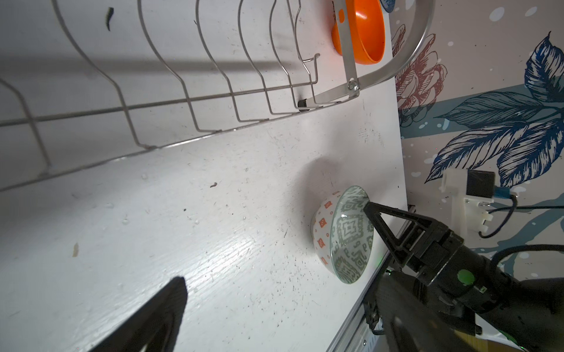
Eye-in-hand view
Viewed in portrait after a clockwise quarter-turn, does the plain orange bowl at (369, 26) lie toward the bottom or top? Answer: bottom
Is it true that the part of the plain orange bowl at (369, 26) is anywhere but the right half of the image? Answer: no
